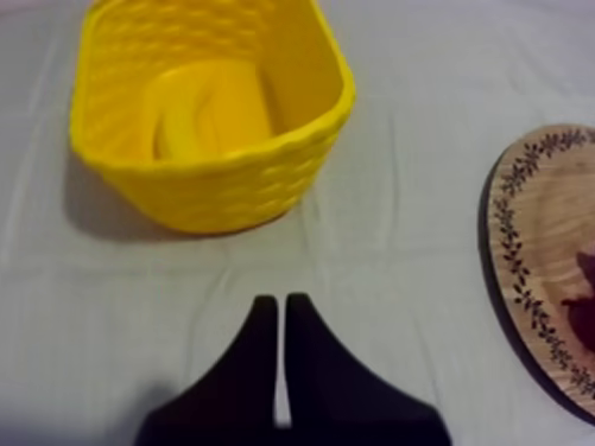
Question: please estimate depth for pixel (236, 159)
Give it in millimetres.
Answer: 257 mm.

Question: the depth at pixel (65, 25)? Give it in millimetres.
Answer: 498 mm.

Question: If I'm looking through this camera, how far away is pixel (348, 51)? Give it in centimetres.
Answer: 50.0 cm.

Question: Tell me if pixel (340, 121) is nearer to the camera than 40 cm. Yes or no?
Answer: Yes.

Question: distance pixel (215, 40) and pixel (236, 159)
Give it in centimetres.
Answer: 23.1 cm.

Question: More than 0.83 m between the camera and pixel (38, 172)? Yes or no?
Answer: No.

